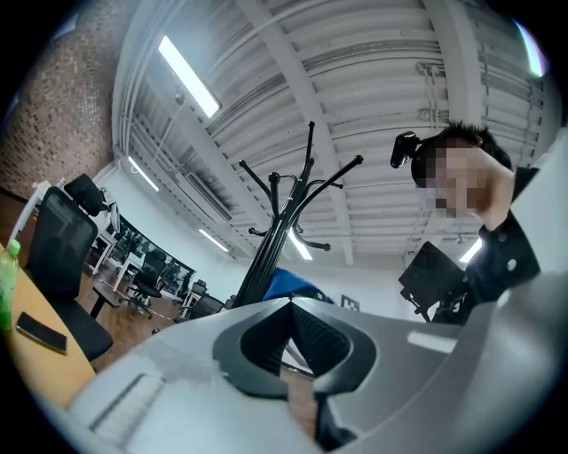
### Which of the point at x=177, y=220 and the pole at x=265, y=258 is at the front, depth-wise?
pole at x=265, y=258

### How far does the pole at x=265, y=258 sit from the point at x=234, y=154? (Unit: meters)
2.35

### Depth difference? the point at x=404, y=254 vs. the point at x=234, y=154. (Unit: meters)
0.68

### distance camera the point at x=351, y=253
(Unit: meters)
2.72

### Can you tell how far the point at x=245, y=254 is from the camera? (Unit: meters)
4.78

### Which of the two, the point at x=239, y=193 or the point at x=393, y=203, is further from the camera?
point at x=239, y=193

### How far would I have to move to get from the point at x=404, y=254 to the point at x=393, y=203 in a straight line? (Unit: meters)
1.72

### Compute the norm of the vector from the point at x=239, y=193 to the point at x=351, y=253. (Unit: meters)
2.60

